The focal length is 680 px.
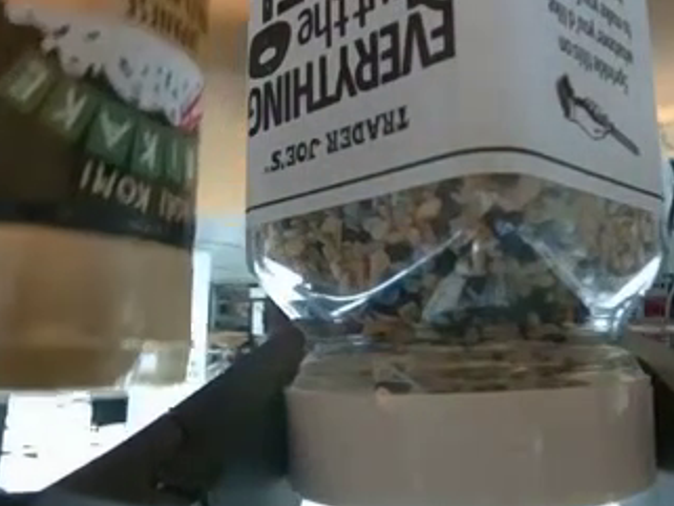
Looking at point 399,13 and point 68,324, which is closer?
point 399,13

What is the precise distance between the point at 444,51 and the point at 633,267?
0.120 feet

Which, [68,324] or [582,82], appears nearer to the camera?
[582,82]

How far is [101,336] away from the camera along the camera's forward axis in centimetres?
11.0

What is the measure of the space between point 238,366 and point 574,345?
0.042m

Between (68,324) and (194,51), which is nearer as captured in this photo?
(68,324)

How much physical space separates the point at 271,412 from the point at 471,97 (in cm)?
4.2

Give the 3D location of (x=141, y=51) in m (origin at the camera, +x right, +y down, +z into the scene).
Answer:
(-0.033, -0.034, 0.118)

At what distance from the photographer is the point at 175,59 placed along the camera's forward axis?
12.5 centimetres

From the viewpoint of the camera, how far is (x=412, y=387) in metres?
0.075

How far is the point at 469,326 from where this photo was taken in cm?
7.9

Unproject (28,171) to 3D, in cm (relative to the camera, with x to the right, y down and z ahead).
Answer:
(-4.6, -1.2, 10.6)

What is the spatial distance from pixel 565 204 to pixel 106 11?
8.2cm

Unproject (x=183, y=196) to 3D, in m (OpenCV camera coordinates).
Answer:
(-0.028, -0.010, 0.127)

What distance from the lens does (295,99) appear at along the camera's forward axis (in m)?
0.086

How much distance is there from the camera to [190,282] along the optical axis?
0.131 metres

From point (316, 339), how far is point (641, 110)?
0.176 feet

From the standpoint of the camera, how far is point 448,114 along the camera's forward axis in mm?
74

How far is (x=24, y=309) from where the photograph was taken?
104mm

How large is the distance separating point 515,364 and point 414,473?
17 mm

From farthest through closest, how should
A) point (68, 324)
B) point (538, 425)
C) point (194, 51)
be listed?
point (194, 51) > point (68, 324) > point (538, 425)

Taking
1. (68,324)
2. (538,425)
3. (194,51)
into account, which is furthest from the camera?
(194,51)

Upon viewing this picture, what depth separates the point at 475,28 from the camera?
0.241 feet
